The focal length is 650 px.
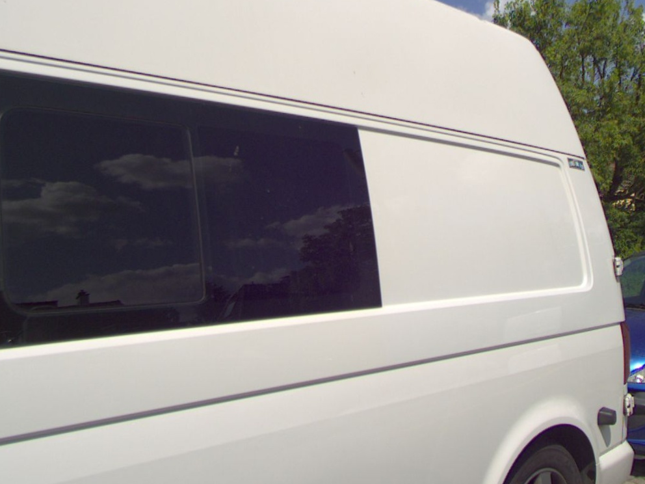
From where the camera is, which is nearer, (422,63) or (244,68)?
(244,68)

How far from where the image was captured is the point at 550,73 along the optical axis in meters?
3.00

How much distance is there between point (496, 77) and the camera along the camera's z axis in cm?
267

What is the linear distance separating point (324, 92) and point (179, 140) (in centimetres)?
43

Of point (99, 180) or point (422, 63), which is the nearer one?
point (99, 180)

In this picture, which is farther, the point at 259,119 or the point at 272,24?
the point at 259,119

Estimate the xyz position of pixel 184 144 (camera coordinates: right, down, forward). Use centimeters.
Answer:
(-36, -25, 172)

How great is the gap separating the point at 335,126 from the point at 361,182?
0.20 metres

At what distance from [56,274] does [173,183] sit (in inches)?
13.6

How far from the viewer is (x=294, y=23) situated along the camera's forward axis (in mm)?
1901

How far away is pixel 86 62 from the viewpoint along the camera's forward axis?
1.54m

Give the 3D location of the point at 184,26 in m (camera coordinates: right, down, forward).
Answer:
(-0.35, -0.53, 1.68)

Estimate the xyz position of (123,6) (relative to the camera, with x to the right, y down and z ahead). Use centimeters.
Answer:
(-51, -59, 170)

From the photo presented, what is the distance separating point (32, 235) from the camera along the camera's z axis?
1.53 meters

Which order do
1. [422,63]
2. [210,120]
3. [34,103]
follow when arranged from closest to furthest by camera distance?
[34,103] < [210,120] < [422,63]

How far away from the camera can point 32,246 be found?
155 centimetres

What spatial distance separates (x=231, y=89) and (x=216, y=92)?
4cm

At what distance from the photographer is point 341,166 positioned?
2.05 meters

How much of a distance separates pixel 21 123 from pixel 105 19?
362 mm

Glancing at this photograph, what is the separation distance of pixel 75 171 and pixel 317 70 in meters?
0.73

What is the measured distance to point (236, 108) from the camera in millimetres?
1879

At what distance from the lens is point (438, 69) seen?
2.45 meters

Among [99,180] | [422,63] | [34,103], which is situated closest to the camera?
[34,103]
